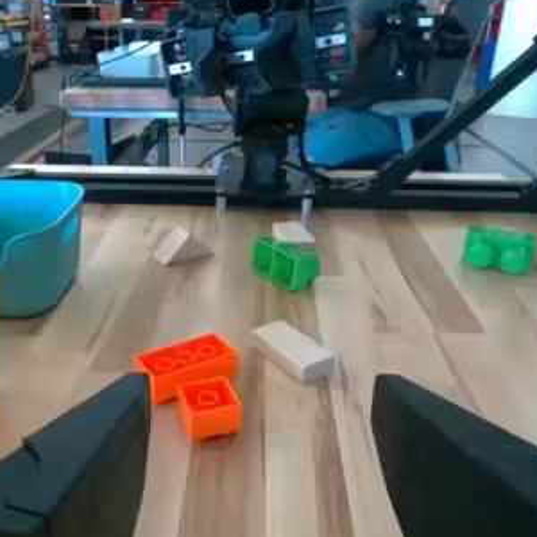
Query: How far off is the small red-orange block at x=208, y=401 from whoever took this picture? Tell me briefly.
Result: Roughly 35.8 cm from the viewpoint.
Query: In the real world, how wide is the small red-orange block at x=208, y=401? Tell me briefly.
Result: Close to 3.8 cm.
